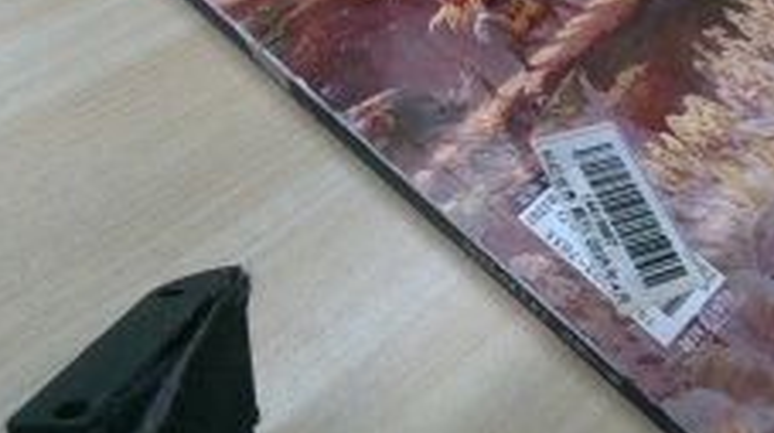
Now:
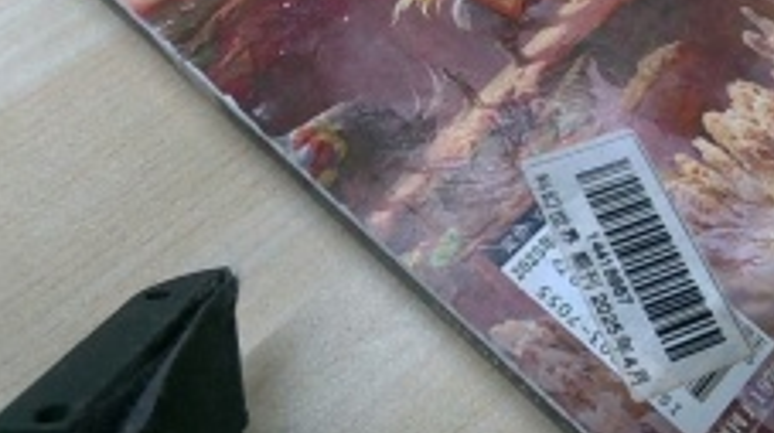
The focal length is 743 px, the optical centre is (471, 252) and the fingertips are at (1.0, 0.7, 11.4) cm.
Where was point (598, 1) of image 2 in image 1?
[586, 29]
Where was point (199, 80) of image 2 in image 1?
[274, 64]
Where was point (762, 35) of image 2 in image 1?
[708, 64]
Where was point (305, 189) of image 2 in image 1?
[360, 153]
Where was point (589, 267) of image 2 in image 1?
[584, 218]
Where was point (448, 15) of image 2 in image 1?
[471, 30]
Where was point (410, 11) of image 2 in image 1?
[442, 25]
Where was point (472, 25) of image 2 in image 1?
[489, 39]
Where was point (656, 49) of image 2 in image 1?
[630, 67]
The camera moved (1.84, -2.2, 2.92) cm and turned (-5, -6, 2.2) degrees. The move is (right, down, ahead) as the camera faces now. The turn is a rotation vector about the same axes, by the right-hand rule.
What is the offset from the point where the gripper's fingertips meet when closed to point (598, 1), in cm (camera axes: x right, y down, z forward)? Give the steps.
In image 1: (586, 29)
Lens distortion: small
With the camera's turn undone = (586, 29) rotated by (5, 6, -2.2) degrees = (662, -56)
Disparity in x = 662 - 598 = 64 px
Pixels from centre = 662 - 471 = 191 px
Depth = (focal length * move right - pixels from centre * move ahead) / disparity = (743 * 1.84 - 191 * 2.92) / 64 = (1367.12 - 557.72) / 64 = 809.4 / 64 = 12.6 cm
Right of the camera = (x - centre x) * depth / focal length = (598 - 471) * 12.6 / 743 = 2.2 cm
Down from the camera = (y - centre y) * depth / focal length = (1 - 252) * 12.6 / 743 = -4.3 cm
From the fingertips = (right, down, depth) - fingertips = (2.2, -4.3, 12.6) - (1.0, 0.7, 11.4) = (1.2, -5.0, 1.2) cm
Between the fingers? no
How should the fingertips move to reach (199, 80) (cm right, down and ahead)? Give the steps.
In image 1: (274, 64)
Lens distortion: small
With the camera's turn undone = (274, 64) rotated by (5, 6, -2.2) degrees = (343, 5)
Disparity in x = 343 - 199 = 144 px
Pixels from centre = 343 - 471 = -128 px
Depth = (focal length * move right - pixels from centre * move ahead) / disparity = (743 * 1.84 - (-128) * 2.92) / 144 = (1367.12 - (-373.76)) / 144 = 1740.88 / 144 = 12.1 cm
Right of the camera = (x - centre x) * depth / focal length = (199 - 471) * 12.1 / 743 = -4.4 cm
Down from the camera = (y - centre y) * depth / focal length = (80 - 252) * 12.1 / 743 = -2.8 cm
From the fingertips = (right, down, depth) - fingertips = (-4.4, -2.8, 12.1) - (1.0, 0.7, 11.4) = (-5.4, -3.5, 0.7) cm
Between the fingers? no
